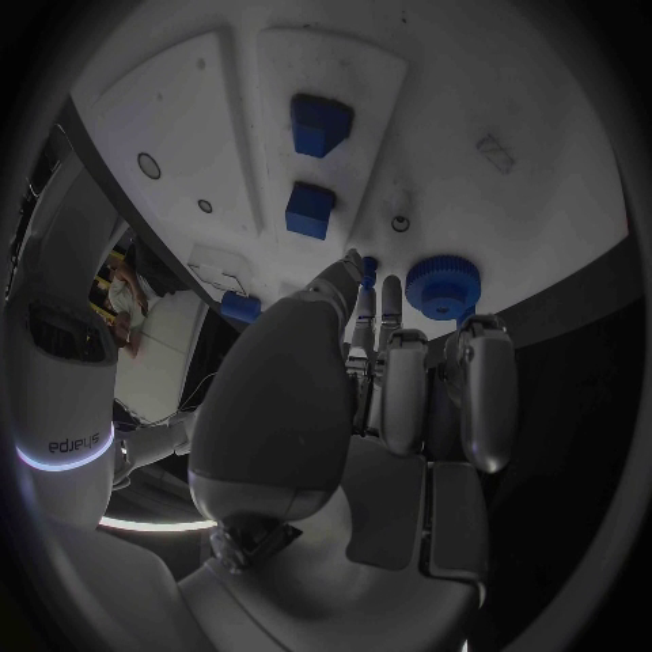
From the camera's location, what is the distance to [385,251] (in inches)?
5.01

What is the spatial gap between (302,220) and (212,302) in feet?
1.388

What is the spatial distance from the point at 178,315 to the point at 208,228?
1744 millimetres

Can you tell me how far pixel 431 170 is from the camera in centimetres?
6.8

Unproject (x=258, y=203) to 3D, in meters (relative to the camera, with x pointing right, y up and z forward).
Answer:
(-0.047, 0.067, 0.110)

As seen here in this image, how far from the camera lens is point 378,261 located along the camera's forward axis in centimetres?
13.8

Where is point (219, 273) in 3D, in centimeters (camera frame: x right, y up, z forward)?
(-11.8, 4.7, 17.8)

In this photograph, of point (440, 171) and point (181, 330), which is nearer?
point (440, 171)

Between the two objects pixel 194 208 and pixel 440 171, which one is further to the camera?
pixel 194 208

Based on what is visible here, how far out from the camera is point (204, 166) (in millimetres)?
78

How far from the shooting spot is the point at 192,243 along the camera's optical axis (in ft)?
0.553

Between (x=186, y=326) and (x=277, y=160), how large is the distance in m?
1.789

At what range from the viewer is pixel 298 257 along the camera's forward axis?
0.142m

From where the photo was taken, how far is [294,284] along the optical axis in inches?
8.03

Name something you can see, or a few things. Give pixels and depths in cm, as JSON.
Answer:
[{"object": "blue gear", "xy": [444, 285], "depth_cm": 11.7}]

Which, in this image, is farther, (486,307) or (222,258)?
(222,258)

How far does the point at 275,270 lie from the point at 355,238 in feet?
0.327

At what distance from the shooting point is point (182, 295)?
1378 mm
